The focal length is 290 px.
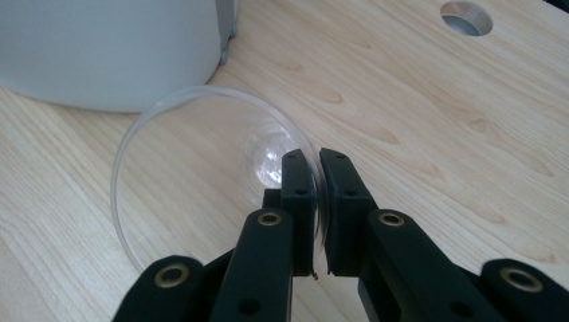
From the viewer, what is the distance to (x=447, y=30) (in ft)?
0.868

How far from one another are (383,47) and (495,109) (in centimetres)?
10.1

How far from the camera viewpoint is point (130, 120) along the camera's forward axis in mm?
200

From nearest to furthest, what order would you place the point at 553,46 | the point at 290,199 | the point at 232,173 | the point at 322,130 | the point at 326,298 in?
the point at 290,199
the point at 326,298
the point at 232,173
the point at 322,130
the point at 553,46

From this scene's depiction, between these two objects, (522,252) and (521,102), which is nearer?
(522,252)

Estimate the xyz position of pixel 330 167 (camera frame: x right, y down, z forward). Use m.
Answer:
(0.015, 0.002, 0.095)

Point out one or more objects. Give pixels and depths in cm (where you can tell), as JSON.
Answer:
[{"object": "bin wall", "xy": [108, 46], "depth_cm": 15.7}, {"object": "clear plastic cup", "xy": [201, 175]}]

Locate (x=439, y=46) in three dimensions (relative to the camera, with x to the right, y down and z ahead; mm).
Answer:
(136, -100, 254)

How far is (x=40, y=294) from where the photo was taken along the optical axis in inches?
5.92

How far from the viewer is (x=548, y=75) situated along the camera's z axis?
0.247m

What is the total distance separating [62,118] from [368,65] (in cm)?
22.9

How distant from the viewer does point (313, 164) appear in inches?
3.98

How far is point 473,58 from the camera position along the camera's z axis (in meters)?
0.251

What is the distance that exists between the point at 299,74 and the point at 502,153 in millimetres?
160

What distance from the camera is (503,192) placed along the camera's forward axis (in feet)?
0.644

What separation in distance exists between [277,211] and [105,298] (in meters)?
0.133

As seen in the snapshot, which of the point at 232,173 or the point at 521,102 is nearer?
the point at 232,173

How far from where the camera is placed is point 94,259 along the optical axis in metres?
0.160
